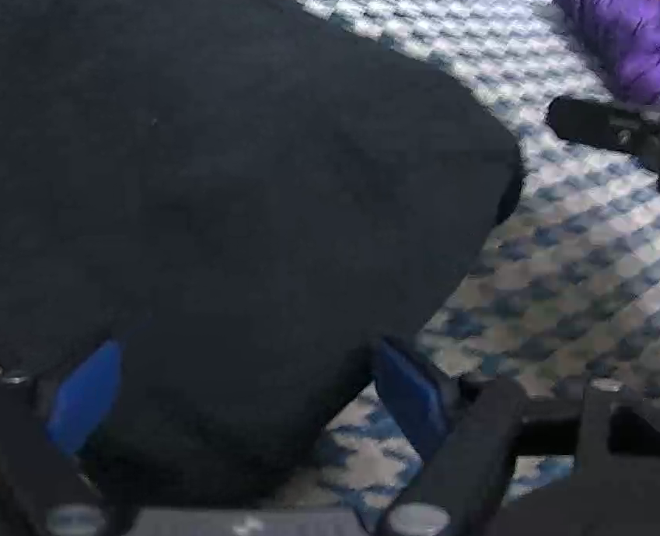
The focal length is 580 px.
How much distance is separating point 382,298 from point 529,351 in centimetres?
8.3

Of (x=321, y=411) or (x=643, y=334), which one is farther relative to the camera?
(x=643, y=334)

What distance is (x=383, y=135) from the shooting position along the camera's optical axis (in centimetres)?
19.6

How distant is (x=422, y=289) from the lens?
17.8 cm

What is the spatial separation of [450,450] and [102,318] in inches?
4.35

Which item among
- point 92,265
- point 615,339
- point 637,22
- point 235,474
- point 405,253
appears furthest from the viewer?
point 637,22

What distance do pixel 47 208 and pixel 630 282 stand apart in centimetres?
26.0

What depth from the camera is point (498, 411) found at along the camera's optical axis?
0.300ft

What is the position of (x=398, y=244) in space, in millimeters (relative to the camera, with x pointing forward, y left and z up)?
(182, -22, 7)

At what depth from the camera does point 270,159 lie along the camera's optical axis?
185mm

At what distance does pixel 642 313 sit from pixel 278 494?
0.195m

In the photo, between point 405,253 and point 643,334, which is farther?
point 643,334

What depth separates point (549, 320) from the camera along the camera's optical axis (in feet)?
0.764

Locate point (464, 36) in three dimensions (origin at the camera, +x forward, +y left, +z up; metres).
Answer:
(0.363, -0.095, 0.153)

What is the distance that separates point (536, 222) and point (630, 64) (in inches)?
7.48

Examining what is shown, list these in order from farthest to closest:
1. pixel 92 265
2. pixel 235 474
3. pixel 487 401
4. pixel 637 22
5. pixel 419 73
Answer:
pixel 637 22 > pixel 419 73 > pixel 92 265 > pixel 235 474 > pixel 487 401

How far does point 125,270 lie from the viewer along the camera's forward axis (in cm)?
16.2

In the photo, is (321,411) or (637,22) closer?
(321,411)

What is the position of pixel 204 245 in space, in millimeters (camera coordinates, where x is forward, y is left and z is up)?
(170, 37, 7)

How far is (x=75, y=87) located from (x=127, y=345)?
96 millimetres

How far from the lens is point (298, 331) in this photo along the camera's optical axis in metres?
0.162

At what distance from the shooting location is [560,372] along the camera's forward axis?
217mm

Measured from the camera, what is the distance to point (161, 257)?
166 mm
